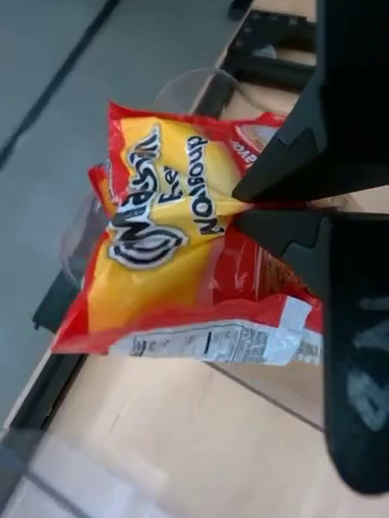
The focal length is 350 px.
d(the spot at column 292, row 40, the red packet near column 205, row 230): 0.329 m
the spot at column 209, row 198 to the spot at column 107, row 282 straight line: 0.038 m
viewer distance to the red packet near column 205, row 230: 0.104 m
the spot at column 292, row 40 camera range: 0.340 m
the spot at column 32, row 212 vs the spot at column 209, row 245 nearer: The spot at column 209, row 245
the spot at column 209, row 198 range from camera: 0.103 m
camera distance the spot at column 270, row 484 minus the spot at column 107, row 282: 0.138 m
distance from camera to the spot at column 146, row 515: 0.250 m
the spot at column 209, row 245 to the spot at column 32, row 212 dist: 1.505 m
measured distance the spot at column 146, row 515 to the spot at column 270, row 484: 0.089 m
